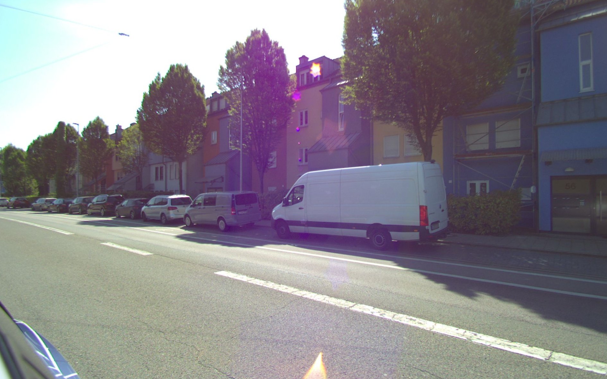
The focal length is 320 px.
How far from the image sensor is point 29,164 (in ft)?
156

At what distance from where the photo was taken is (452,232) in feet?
32.2

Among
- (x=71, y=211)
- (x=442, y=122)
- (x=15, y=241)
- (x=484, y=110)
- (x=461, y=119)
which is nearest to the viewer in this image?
(x=15, y=241)

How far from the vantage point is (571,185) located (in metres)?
11.5

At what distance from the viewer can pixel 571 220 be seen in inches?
452

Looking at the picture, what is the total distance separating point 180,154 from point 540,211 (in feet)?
79.3

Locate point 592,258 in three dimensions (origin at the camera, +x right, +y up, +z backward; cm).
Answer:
(716, -168, -805)

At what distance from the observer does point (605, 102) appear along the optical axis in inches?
453

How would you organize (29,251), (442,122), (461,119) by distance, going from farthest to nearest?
(461,119)
(442,122)
(29,251)

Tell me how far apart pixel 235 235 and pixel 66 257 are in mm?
7454

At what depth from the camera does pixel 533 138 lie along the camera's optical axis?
14191 millimetres

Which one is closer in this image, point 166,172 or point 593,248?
point 593,248

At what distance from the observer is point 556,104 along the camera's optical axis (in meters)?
12.7

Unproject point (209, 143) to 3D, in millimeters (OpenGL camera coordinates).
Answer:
(-9111, 4320, -30695)

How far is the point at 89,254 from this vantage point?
26.3 ft

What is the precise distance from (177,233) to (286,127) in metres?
9.47

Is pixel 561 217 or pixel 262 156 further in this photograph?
pixel 262 156

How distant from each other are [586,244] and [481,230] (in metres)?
3.05

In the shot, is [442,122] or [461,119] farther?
[461,119]

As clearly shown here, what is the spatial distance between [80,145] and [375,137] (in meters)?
37.4

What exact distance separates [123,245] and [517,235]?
13.2m

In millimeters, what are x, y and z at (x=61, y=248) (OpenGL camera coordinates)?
(-6940, -1641, -9048)

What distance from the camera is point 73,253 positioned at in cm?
816
